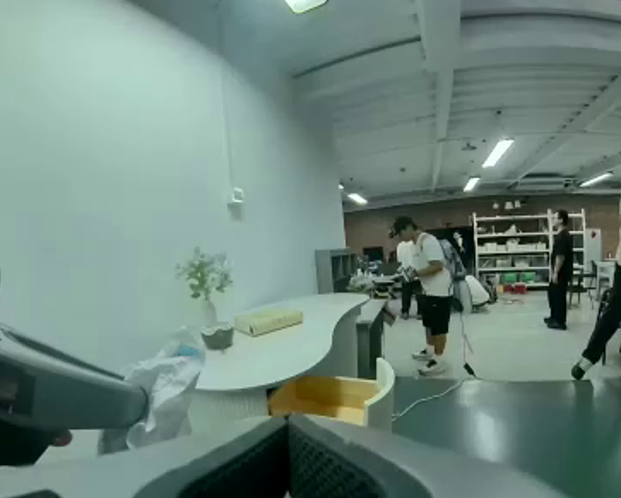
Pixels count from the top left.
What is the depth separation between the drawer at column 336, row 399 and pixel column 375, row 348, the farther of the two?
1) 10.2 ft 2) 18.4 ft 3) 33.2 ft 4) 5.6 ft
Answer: 4
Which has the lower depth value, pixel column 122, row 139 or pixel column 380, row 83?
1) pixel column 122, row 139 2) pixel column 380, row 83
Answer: 1
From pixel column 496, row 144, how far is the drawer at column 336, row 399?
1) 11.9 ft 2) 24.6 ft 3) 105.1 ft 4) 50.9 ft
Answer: 1
